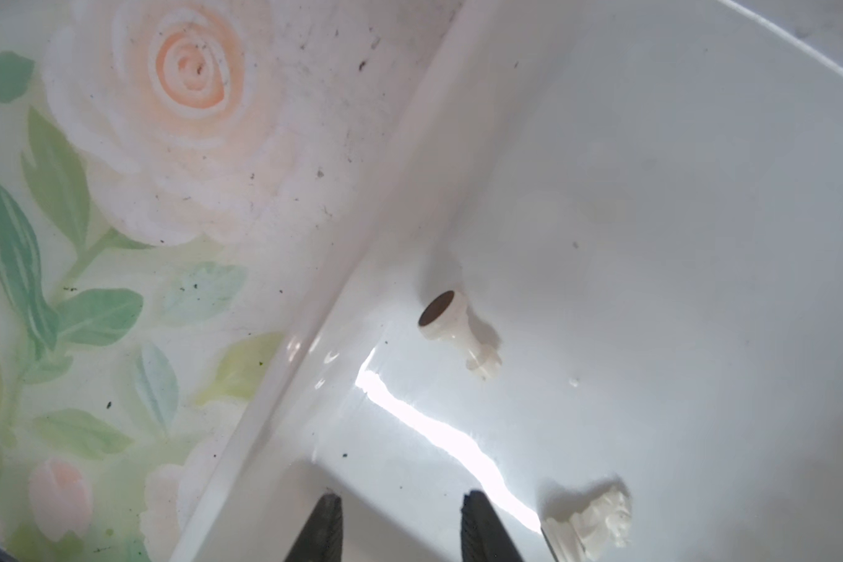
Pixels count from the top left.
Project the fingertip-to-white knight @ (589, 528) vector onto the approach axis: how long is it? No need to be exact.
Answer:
About 37 mm along the axis.
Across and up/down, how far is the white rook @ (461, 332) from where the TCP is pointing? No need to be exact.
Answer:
Move 22 mm right and 8 mm up.
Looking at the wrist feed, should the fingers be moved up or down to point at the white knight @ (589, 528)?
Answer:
Down, in the camera frame.
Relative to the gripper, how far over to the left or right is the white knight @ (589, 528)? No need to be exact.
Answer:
Looks like 69 mm right.
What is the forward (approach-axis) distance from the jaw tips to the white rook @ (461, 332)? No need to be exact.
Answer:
Approximately 61 mm.
